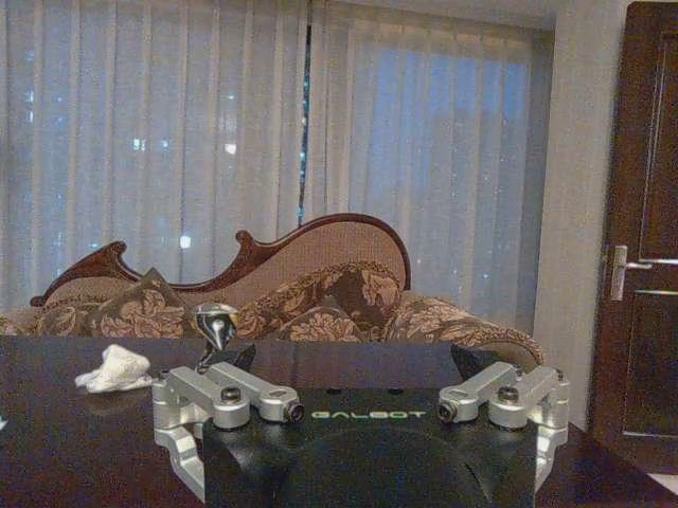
Query: How far away from the viewer does the wad located at 117,368 sit?
Result: 0.49 metres
Query: Can you tell how far the point at 415,193 is from the camera?
Result: 2.71 metres
Query: what is distance of the point at 89,52 to the camera
Result: 2.34 metres
Query: How far into the scene is the point at 259,157, counting from the camera?
Result: 2.52 metres
Query: Which one's nearer, the point at 432,110 or the point at 561,228?
Result: the point at 561,228
Query: From this vantage point, how far off is the point at 369,48?
Result: 2.62 metres
Query: Please tell me the depth of the point at 143,15 as seen from the camera.
Result: 2.37 metres
